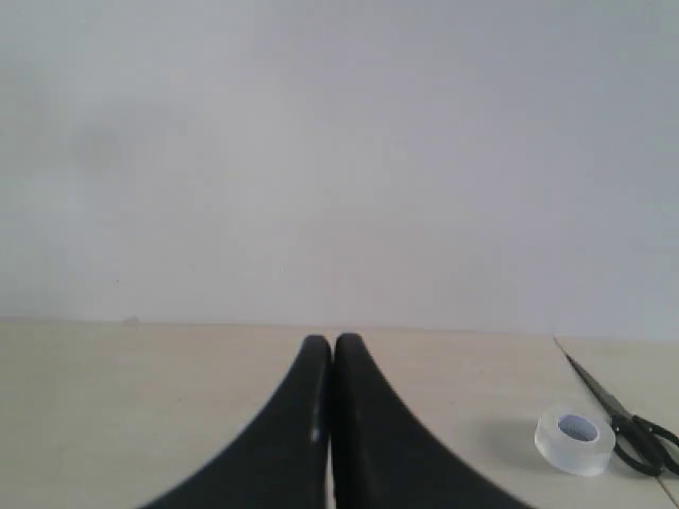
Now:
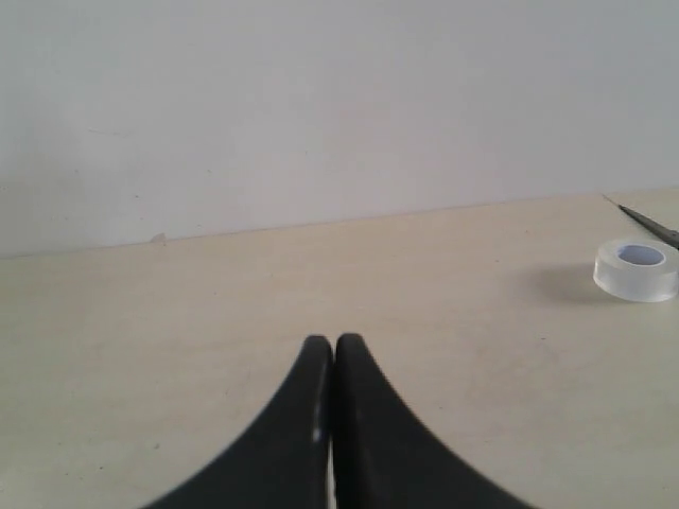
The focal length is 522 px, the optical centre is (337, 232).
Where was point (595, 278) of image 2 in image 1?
[536, 441]
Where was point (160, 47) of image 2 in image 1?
[170, 154]
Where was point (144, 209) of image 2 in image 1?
[126, 291]
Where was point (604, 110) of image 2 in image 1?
[564, 267]
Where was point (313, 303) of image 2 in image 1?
hidden
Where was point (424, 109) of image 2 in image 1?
[405, 242]
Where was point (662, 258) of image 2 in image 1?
[596, 434]
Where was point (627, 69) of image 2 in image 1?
[589, 236]
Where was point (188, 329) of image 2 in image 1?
[153, 440]
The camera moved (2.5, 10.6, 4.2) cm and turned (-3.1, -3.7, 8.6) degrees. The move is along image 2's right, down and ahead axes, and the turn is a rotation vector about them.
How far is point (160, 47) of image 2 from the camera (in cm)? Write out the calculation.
Match in image 1: (170, 154)
Lens distortion: small
With the camera's turn undone = (170, 154) rotated by (3.1, 3.7, -8.6) degrees = (193, 150)
Parallax in y = 150 - 47 = 103 px
Pixels from centre = 150 - 232 = -82 px
Depth = (focal length * move down - pixels from centre * move ahead) / parallax = (522 * 10.6 - (-82) * 4.2) / 103 = (5533.2 - (-344.4)) / 103 = 5877.6 / 103 = 57.1 cm
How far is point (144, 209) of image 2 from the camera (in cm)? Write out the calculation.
Match in image 1: (126, 291)
Lens distortion: small
With the camera's turn undone = (126, 291) rotated by (3.1, 3.7, -8.6) degrees = (174, 289)
Parallax in y = 289 - 209 = 80 px
Pixels from centre = 289 - 232 = 57 px
Depth = (focal length * move down - pixels from centre * move ahead) / parallax = (522 * 10.6 - 57 * 4.2) / 80 = (5533.2 - 239.4) / 80 = 5293.8 / 80 = 66.2 cm
